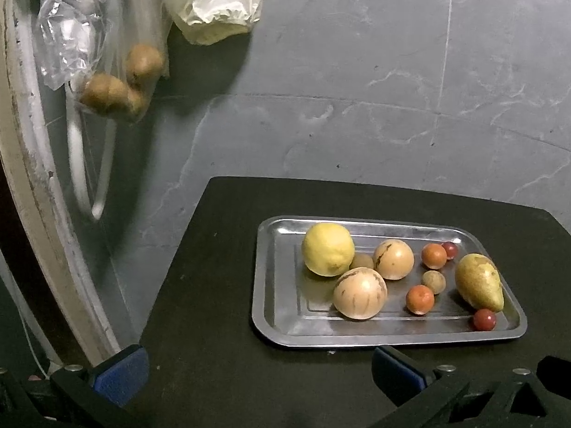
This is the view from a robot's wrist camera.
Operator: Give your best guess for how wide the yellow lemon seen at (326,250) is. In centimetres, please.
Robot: 5.4 centimetres
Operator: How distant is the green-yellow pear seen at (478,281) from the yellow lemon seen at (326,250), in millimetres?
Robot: 162 millimetres
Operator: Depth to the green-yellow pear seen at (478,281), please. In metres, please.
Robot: 0.292 metres
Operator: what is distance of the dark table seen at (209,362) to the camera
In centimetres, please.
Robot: 26.7 centimetres
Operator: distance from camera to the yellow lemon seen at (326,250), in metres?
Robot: 0.325 metres
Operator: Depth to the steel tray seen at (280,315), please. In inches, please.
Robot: 12.1 inches
